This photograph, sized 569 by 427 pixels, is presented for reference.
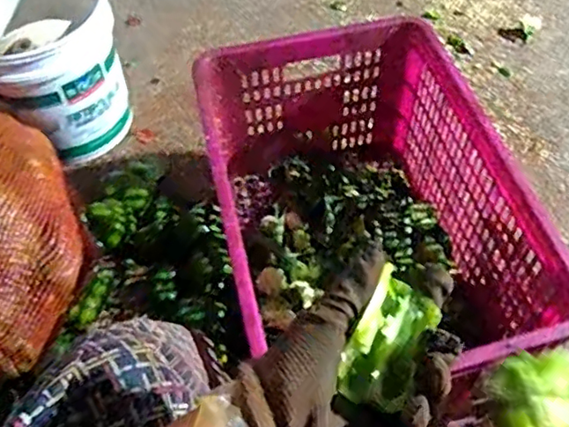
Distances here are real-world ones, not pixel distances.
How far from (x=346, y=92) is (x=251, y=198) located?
0.26m

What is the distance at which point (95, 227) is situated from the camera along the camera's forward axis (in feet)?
3.10

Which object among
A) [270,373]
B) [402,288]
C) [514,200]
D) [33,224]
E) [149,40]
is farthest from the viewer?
[149,40]

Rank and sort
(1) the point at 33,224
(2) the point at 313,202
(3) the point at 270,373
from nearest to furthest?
(3) the point at 270,373
(1) the point at 33,224
(2) the point at 313,202

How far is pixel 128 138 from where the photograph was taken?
113.8cm

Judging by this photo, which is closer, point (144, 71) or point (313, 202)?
point (313, 202)

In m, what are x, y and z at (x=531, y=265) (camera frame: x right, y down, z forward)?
(0.303, 0.064, 0.691)

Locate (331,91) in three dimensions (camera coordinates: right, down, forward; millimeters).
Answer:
(79, -205, 961)

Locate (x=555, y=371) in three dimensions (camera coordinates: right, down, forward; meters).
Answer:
(0.135, 0.079, 0.282)

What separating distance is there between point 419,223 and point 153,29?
32.02 inches

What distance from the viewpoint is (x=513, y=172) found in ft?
2.32

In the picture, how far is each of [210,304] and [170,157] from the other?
1.171ft

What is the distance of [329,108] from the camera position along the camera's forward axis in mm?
992

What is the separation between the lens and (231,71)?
0.87 m

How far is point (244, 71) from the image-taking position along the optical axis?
2.893 ft

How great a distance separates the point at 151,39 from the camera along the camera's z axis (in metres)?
1.35

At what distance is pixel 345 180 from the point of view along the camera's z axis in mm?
1003

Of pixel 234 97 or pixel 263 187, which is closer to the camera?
pixel 234 97

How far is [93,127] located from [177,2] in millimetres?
502

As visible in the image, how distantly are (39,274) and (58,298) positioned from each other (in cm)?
4.0

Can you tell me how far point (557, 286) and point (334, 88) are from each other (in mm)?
486

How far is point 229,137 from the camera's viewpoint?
966 mm

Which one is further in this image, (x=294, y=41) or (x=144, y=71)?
(x=144, y=71)
